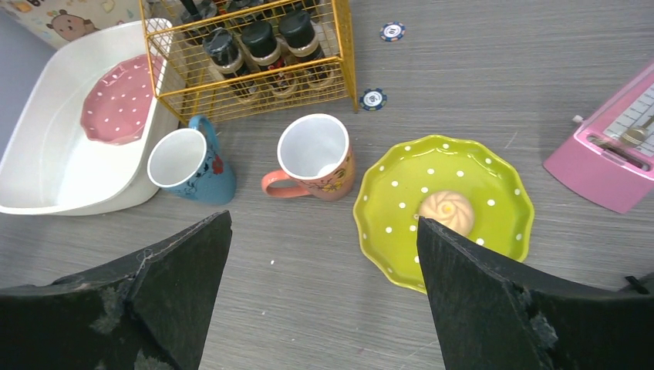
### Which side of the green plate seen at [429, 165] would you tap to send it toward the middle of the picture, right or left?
right

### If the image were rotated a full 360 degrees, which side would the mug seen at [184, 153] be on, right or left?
left

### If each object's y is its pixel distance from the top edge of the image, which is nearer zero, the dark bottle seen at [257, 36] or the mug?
the dark bottle

